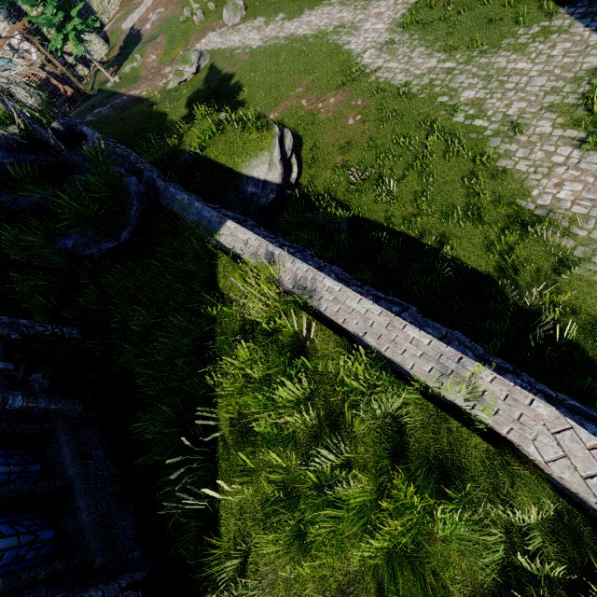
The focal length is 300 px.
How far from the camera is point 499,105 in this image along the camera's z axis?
10562mm

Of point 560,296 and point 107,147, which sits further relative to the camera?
point 107,147

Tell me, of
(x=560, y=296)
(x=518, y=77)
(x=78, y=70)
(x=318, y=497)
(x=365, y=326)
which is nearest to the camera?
(x=318, y=497)

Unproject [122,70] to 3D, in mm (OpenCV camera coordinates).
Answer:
(-18454, -23937, 31328)

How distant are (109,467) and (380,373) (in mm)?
4579

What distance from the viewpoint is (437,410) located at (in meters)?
3.50

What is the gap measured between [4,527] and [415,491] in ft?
14.9

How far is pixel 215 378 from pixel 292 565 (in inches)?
99.9

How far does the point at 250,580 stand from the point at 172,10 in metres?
51.9

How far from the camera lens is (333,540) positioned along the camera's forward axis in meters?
3.28

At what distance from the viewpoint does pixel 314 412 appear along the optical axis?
12.4 feet

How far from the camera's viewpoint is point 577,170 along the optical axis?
336 inches

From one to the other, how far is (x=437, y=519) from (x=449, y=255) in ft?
26.1

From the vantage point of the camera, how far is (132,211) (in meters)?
6.40

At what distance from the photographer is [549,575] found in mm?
2658

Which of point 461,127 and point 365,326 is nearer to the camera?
point 365,326

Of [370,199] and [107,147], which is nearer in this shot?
[107,147]

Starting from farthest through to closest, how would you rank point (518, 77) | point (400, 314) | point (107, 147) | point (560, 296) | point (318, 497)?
point (518, 77)
point (107, 147)
point (560, 296)
point (400, 314)
point (318, 497)

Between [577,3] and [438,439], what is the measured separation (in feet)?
55.3

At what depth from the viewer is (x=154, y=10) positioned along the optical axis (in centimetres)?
3875

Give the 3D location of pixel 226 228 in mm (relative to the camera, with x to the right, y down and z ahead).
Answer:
(-1570, -1530, 6484)

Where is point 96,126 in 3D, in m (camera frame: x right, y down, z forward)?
(-16.85, -14.36, 24.91)

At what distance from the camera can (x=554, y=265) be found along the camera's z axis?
7812 millimetres
